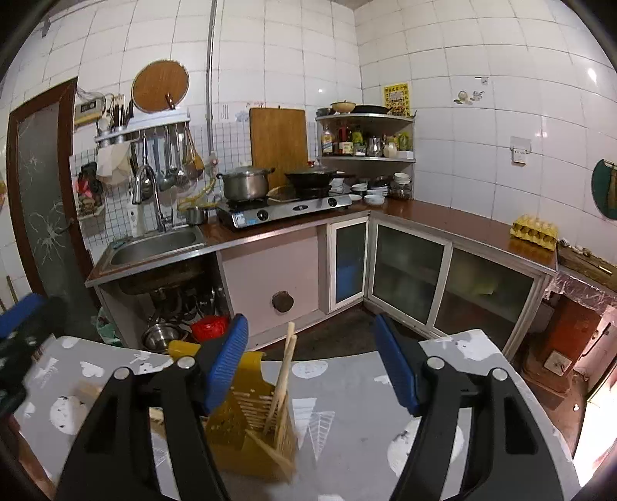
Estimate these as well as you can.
Looking through the camera, point (363, 79) is about 169 centimetres away.
For point (171, 304) versus point (423, 173), the deeper object is point (423, 173).
Of point (234, 191) and point (357, 338), the one with the larger depth is point (357, 338).
The actual distance between point (357, 338) and point (423, 173) is close to 127 centimetres.
The range from the camera to point (287, 72) is 136 centimetres.
Measured in 3D, the distance from point (206, 180) to point (287, 72) is 99 centimetres.
